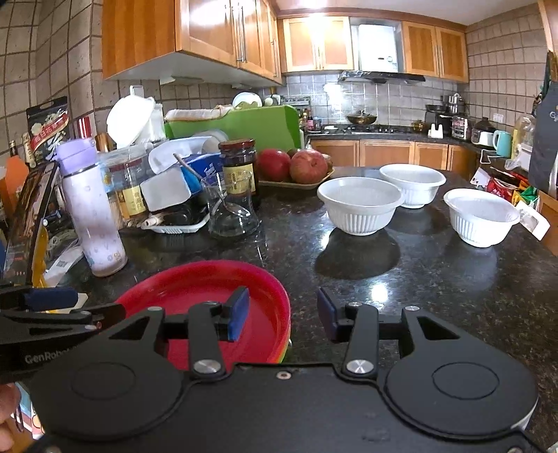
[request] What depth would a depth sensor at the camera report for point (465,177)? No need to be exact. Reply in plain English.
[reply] Its depth is about 2.4 m.
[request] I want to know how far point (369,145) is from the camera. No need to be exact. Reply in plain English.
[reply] I'd estimate 2.5 m.
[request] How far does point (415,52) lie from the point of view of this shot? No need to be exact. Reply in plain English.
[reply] Around 2.1 m.
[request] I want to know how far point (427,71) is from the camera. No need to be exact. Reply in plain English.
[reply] I'd estimate 2.2 m.
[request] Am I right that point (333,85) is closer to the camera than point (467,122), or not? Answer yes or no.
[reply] no
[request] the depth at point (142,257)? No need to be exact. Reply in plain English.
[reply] Its depth is about 0.4 m.
